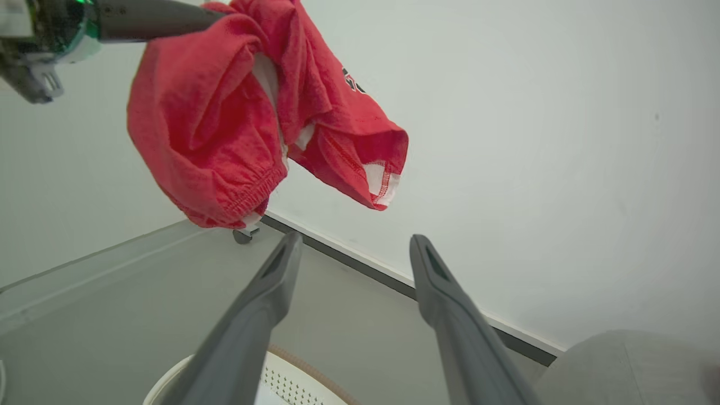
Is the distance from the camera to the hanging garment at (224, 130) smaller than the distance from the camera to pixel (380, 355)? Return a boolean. True
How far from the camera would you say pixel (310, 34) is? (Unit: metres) ~0.163 m
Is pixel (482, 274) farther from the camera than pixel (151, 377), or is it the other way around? Pixel (482, 274)
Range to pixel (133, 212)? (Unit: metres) ~0.707 m
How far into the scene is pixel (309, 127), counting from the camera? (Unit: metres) ~0.191 m
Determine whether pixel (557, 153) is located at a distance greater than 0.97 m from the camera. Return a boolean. False
